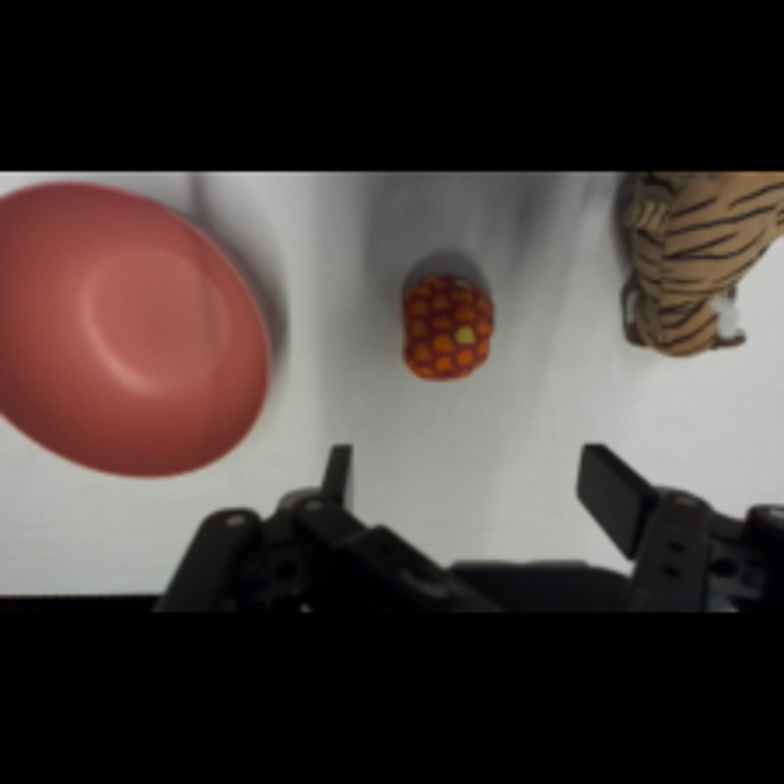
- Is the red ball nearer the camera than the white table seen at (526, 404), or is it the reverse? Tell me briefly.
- Pretty sure it's the red ball.
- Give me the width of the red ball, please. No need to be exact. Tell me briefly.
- It's about 2 inches across.
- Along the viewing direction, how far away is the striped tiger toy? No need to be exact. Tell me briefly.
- 9 inches from the camera.
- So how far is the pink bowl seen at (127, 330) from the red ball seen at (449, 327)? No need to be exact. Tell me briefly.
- That's roughly 9 inches.
